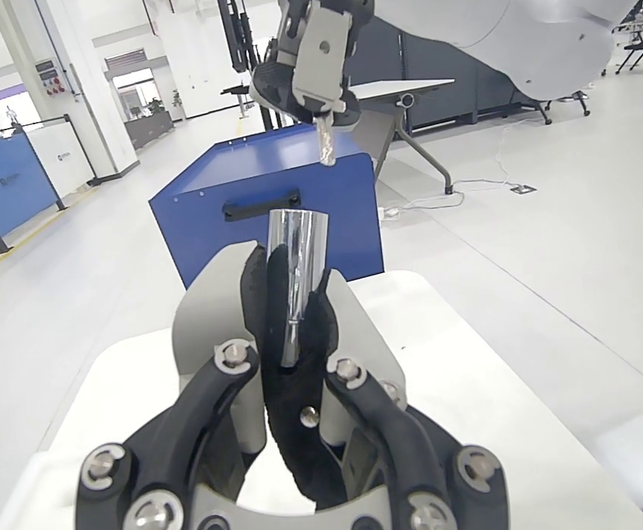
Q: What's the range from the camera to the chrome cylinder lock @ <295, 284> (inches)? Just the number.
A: 4.6
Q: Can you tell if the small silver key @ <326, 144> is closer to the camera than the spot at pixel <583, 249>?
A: Yep.
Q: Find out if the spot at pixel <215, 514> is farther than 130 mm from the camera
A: Nope.
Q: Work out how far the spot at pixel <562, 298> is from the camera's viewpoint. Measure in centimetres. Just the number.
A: 147.0
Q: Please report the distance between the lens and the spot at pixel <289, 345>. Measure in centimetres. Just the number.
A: 10.9
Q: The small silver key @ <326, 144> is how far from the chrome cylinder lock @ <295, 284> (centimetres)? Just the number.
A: 9.3
